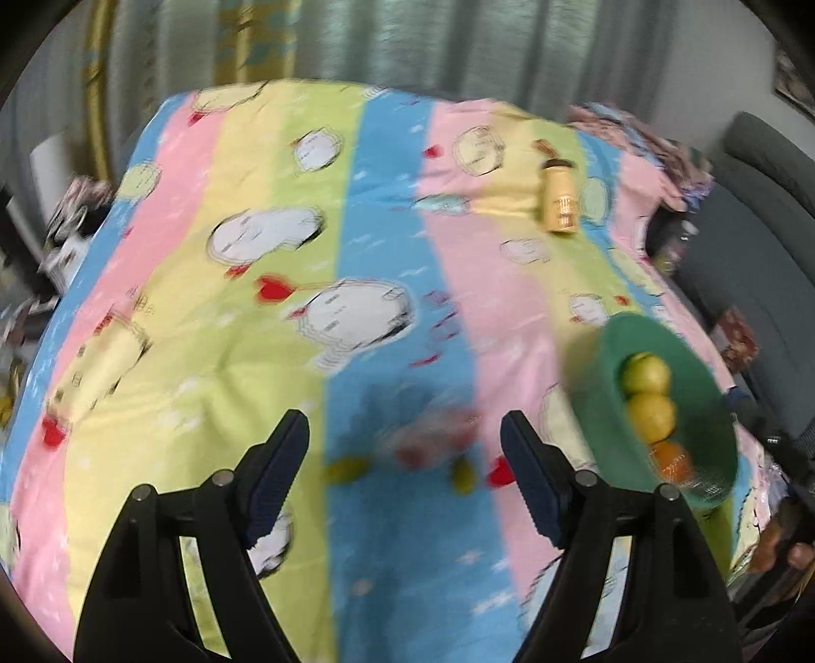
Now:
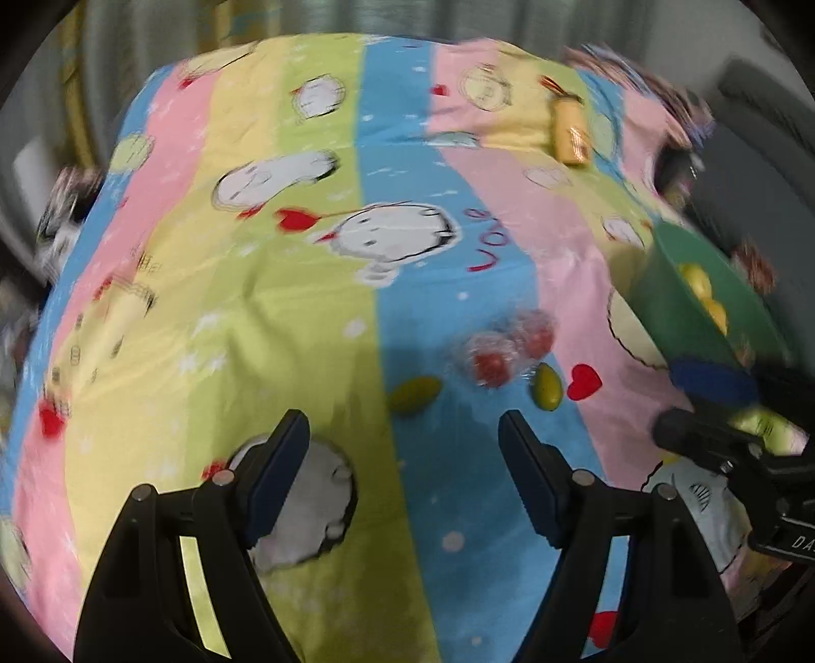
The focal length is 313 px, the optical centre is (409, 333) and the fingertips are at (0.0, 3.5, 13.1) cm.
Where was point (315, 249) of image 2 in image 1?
[283, 327]
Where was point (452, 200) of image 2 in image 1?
[418, 281]
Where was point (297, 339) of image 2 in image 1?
[258, 413]
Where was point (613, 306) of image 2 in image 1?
[549, 401]
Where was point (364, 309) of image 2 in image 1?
[315, 394]
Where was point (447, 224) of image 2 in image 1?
[406, 309]
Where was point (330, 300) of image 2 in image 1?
[288, 382]
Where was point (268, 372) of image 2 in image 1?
[234, 435]
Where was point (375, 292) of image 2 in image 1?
[326, 380]
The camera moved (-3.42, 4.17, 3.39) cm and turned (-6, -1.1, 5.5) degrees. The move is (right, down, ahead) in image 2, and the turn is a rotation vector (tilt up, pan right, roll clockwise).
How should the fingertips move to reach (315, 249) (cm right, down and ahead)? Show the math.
Same point in image 1: (283, 327)
Lens distortion: too large to triangulate
Depth by eye: about 22.7 cm
Right of the camera: about -7.2 cm
Down from the camera: about -6.4 cm
Offset = (right, down, depth) - fingertips = (-7.2, -6.4, 22.7) - (0.0, 3.5, 13.1) = (-7.2, -9.9, 9.6) cm
Would closing now pinch that exact spot? no
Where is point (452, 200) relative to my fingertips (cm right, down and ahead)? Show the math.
Same point in image 1: (418, 281)
Lens distortion: too large to triangulate
Depth by eye: about 29.3 cm
Right of the camera: about 4.4 cm
Down from the camera: about -13.3 cm
Offset = (right, down, depth) - fingertips = (4.4, -13.3, 29.3) - (0.0, 3.5, 13.1) = (4.4, -16.8, 16.2) cm
Would closing now pinch that exact spot? no
